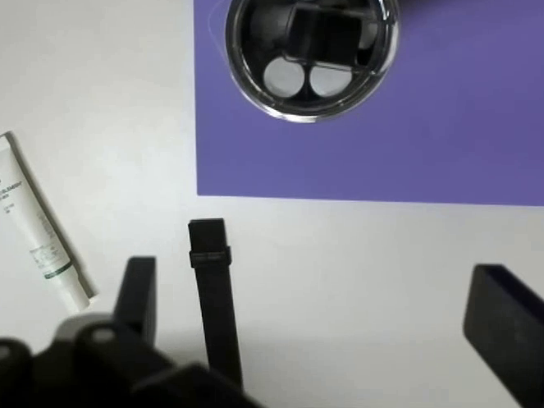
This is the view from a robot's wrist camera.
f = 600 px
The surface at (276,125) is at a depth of 16.2 in.
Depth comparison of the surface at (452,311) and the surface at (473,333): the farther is the surface at (452,311).
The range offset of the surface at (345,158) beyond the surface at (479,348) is 10.0 in.
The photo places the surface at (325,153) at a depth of 16.4 in.
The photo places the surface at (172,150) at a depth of 16.6 in.
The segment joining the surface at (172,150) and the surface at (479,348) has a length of 11.6 in.
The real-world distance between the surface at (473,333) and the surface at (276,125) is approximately 10.5 in.
